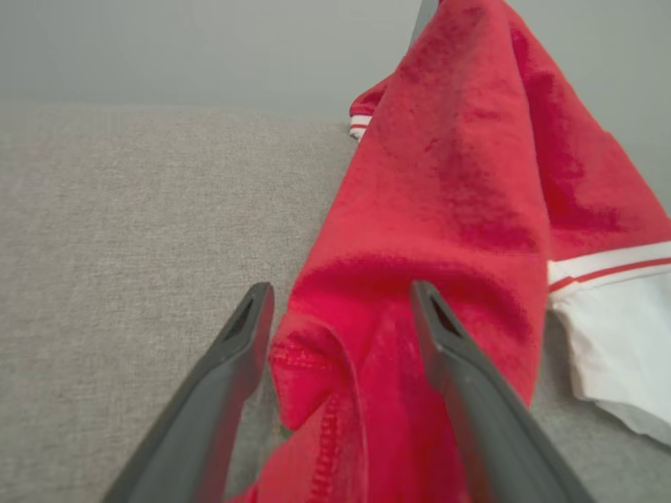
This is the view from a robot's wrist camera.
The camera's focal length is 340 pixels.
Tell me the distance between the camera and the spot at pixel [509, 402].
6 centimetres
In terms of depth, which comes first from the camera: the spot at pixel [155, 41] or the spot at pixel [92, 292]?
the spot at pixel [92, 292]
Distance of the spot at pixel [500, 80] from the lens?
15 centimetres
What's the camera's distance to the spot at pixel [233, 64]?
50 centimetres
